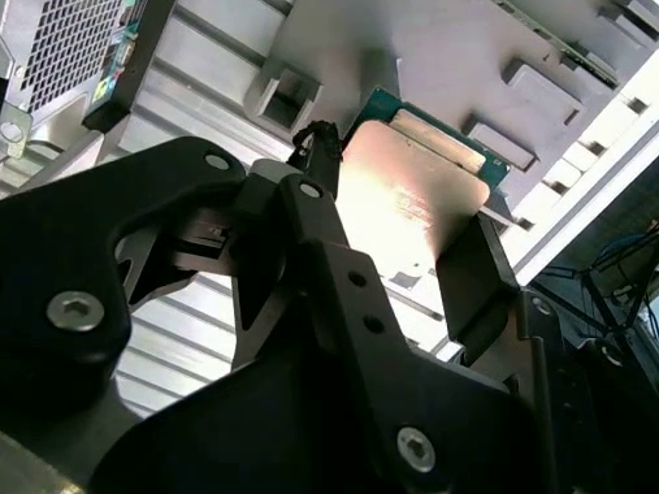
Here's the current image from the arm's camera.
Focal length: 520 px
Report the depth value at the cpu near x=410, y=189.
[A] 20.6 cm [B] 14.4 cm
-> [B] 14.4 cm
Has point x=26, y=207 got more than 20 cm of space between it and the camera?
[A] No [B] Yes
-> [A] No
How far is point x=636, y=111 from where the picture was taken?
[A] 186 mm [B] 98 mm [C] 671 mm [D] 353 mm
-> [D] 353 mm
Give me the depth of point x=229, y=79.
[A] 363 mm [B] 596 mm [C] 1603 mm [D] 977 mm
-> [A] 363 mm
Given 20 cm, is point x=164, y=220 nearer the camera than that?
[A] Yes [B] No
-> [A] Yes
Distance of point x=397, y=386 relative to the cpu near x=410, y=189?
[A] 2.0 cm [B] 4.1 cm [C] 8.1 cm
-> [C] 8.1 cm
